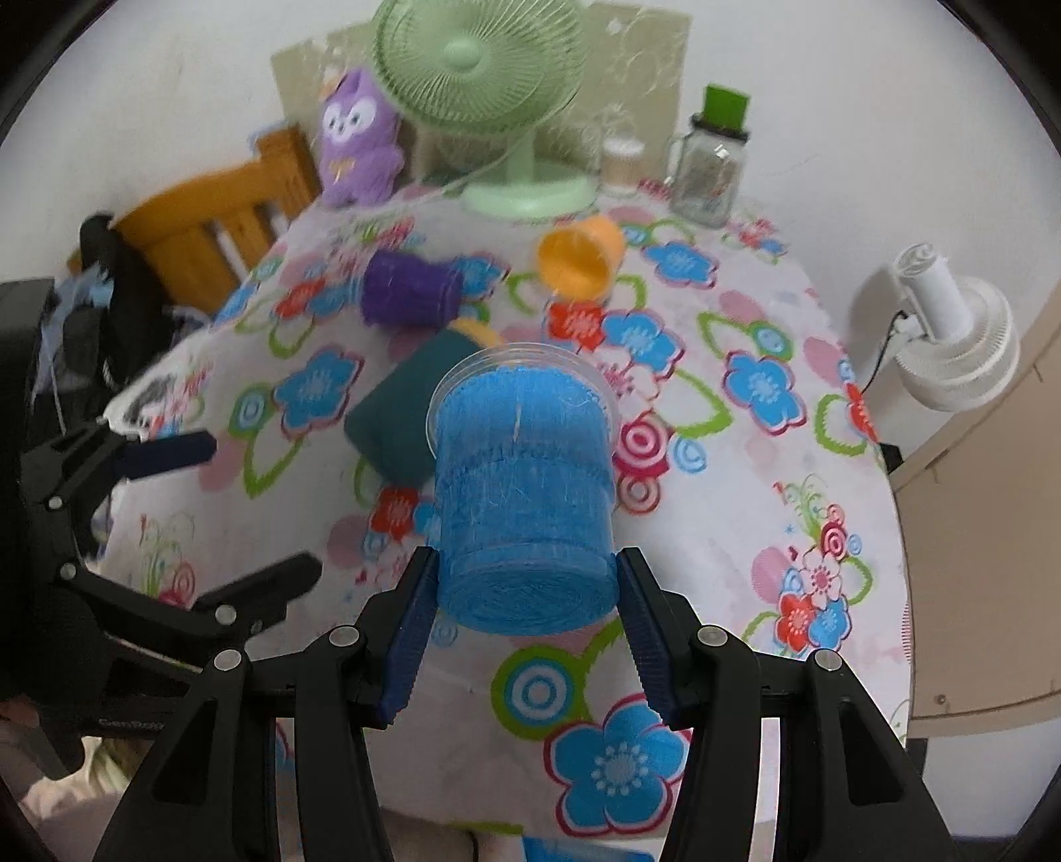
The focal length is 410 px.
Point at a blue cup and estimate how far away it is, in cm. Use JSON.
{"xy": [524, 420], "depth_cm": 12.2}
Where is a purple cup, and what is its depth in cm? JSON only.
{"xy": [403, 288], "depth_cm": 29.0}
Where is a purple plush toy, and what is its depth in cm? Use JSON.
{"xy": [363, 160], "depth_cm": 41.6}
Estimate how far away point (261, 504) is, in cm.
25.9
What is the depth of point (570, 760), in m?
0.18
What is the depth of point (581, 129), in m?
0.45
